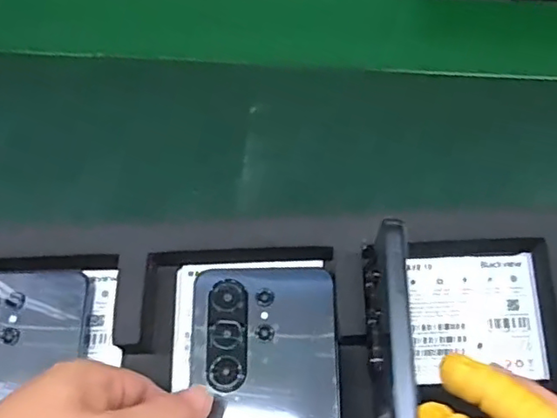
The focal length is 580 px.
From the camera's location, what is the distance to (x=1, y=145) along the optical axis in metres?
0.395

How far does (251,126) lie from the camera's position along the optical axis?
0.388m

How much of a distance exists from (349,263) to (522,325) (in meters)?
0.104

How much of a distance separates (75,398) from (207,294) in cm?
9.7

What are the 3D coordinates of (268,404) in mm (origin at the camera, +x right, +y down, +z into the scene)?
(-4, 101, 289)

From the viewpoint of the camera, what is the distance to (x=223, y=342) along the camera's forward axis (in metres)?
0.302

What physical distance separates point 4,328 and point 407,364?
0.220 m

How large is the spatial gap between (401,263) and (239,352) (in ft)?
0.343

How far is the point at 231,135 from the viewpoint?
15.17 inches

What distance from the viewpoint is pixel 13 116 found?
0.401 meters

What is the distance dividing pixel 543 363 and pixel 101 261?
248 mm

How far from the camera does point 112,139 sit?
1.287ft

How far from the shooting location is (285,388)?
11.52 inches

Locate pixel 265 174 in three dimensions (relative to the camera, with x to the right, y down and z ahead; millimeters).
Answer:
(-6, -19, 371)

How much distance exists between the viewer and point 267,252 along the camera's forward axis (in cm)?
32.0

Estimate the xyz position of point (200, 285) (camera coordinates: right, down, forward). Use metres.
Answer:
(-0.041, 0.043, 0.317)

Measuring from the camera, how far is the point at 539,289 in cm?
31.0
